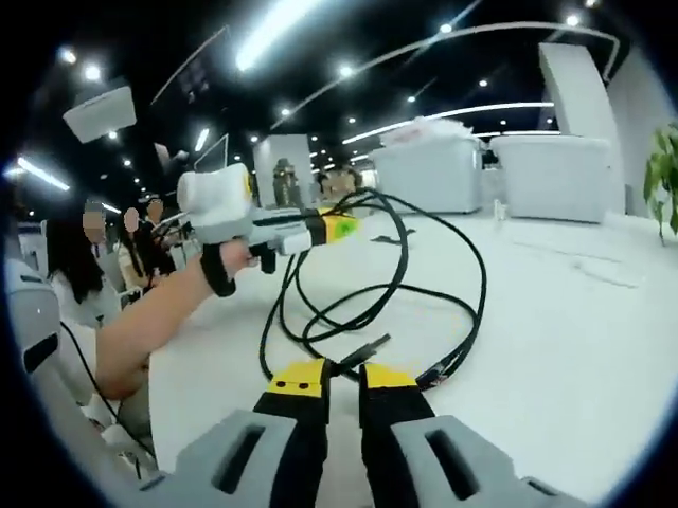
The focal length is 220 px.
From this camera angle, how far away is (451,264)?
30.4cm

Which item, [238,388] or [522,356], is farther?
[238,388]

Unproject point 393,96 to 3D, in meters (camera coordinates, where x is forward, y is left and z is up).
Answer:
(3.726, -0.890, 3.260)

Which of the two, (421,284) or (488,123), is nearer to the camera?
(421,284)

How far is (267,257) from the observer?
23.4cm

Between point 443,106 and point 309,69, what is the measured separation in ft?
9.93

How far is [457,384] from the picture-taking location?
11.2 cm

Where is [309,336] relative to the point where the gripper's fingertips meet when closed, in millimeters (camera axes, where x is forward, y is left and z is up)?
(69, 49, -20)

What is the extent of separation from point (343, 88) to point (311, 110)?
41.79 inches

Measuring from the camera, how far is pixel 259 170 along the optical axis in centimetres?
487.5

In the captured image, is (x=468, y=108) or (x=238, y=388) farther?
(x=468, y=108)

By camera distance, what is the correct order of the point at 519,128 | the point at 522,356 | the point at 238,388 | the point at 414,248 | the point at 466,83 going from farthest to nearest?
1. the point at 519,128
2. the point at 466,83
3. the point at 414,248
4. the point at 238,388
5. the point at 522,356

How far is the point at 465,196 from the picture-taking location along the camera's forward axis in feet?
2.19

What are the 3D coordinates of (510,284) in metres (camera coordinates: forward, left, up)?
(0.209, -0.184, -0.034)

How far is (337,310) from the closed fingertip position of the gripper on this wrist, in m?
0.11

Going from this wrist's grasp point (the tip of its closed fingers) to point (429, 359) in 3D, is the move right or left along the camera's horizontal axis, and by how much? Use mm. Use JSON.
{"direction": "right", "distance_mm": 46}

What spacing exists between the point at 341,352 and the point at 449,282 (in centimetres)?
16.0

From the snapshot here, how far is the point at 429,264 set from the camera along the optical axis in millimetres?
320

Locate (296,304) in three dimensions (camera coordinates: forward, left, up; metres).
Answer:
(0.267, 0.067, -0.061)

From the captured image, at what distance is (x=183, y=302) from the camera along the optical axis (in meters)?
0.21

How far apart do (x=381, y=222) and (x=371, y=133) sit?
4.90 meters

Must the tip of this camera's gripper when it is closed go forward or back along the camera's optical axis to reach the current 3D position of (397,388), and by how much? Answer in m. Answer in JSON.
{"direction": "back", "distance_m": 0.051}

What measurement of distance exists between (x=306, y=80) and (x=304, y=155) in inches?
86.77

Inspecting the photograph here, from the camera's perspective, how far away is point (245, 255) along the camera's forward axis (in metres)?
0.21

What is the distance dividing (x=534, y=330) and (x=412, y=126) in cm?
77.4

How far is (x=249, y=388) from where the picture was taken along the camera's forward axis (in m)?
0.13

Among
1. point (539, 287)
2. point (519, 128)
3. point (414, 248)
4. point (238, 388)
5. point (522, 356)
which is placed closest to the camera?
point (522, 356)
